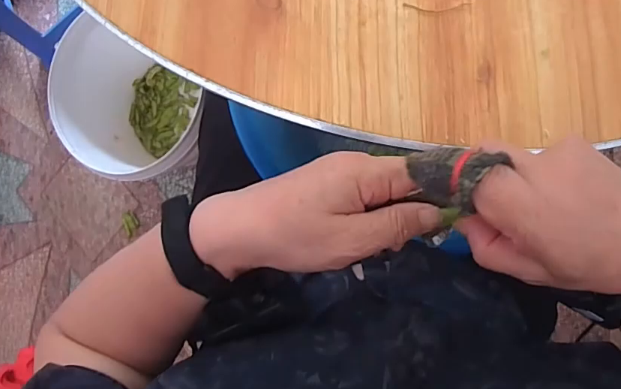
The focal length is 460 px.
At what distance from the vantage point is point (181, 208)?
26.1cm

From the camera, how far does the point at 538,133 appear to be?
30.2 centimetres

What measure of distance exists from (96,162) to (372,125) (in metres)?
0.61

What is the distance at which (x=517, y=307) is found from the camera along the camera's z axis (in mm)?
374

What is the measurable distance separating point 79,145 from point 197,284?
0.59 m

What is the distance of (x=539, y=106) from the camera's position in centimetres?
30.1

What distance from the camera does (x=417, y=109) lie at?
0.30m

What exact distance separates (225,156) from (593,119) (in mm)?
412

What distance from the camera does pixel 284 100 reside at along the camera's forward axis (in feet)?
1.00

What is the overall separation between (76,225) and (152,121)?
0.36m

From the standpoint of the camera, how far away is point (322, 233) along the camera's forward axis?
238 millimetres

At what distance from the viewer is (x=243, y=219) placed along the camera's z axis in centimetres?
24.4

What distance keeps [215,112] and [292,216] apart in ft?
1.15

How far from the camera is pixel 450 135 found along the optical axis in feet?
1.00

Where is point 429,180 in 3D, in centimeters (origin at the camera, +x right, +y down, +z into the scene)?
(5.7, -0.6, 21.5)

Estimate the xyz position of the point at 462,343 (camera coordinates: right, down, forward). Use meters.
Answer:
(0.086, 0.092, 0.254)

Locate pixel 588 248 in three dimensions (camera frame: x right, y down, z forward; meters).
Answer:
(0.126, 0.030, 0.185)
